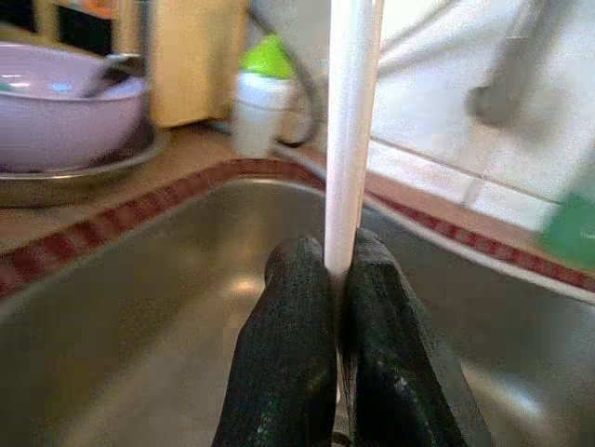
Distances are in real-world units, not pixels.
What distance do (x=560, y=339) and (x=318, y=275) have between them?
364 mm

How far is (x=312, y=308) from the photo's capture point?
0.212 feet

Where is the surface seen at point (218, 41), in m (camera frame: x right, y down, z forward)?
(-0.078, -0.176, 0.366)

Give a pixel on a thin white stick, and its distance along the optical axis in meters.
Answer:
[352, 122], 0.067 meters

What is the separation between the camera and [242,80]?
1.139 feet

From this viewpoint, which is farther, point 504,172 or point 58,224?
point 504,172

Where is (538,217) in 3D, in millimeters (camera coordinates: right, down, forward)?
(263, -2, 402)

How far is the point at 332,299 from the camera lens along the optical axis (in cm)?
7.8

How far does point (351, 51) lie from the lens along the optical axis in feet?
0.21

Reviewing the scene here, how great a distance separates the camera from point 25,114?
0.21m

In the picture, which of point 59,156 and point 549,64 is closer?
point 59,156

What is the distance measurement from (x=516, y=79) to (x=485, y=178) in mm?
125

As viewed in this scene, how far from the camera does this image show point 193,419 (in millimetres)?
299

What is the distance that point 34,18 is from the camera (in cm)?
33.3

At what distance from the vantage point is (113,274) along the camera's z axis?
249 millimetres

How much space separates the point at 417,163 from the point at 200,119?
246 mm

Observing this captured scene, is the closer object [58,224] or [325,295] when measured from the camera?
[325,295]

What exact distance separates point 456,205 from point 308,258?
0.39 m
